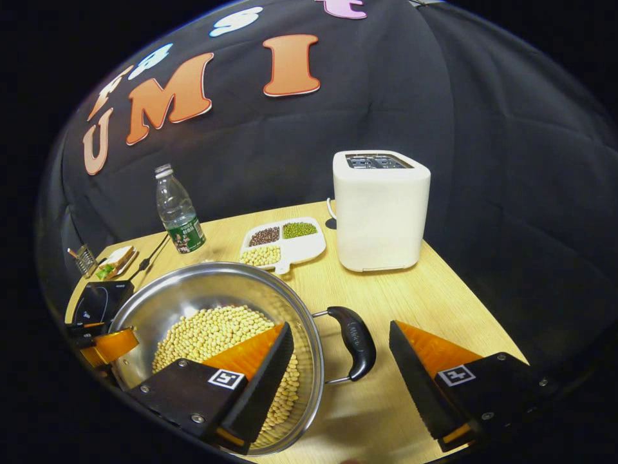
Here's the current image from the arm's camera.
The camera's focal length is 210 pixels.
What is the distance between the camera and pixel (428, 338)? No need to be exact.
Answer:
About 9 centimeters.
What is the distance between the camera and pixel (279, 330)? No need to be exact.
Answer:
About 13 centimeters.
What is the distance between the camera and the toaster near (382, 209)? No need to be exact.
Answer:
About 22 centimeters.
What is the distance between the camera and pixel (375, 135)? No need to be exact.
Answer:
About 53 centimeters.
